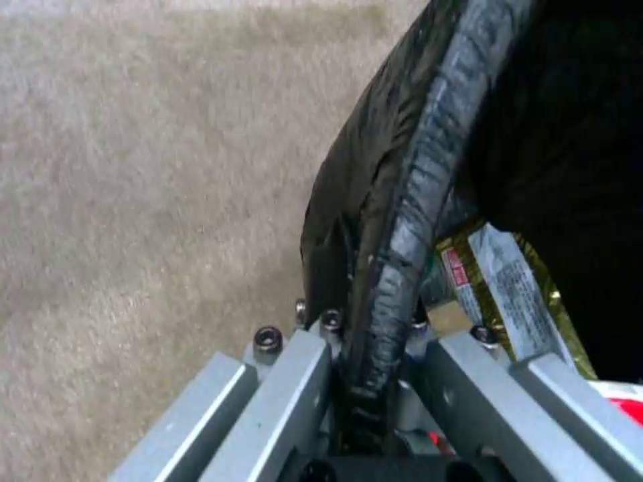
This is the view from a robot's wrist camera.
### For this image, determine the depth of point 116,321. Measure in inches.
Close to 12 in.

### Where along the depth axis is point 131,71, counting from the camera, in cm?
Point 131,71 sits about 34 cm away.

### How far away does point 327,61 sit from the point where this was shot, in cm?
It's 46 cm away.

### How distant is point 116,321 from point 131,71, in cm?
About 19 cm.

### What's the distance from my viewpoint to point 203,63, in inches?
Roughly 15 in from the viewpoint.

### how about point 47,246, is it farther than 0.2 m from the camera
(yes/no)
yes

